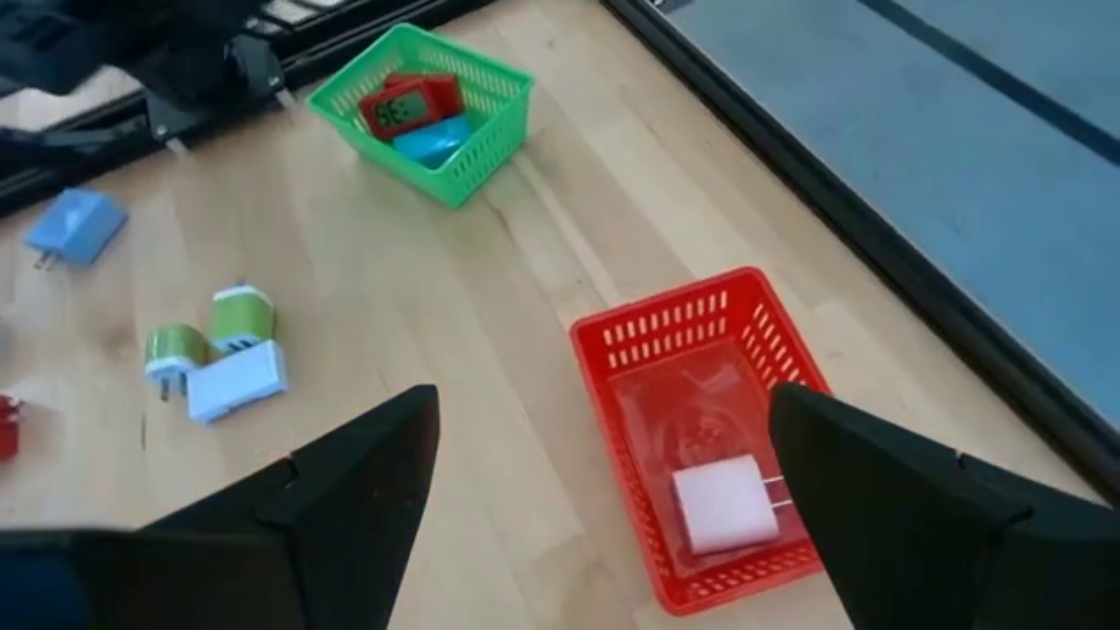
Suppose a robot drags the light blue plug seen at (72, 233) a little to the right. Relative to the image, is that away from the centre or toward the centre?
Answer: Toward the centre.
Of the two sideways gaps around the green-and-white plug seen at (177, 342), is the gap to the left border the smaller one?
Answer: Yes.
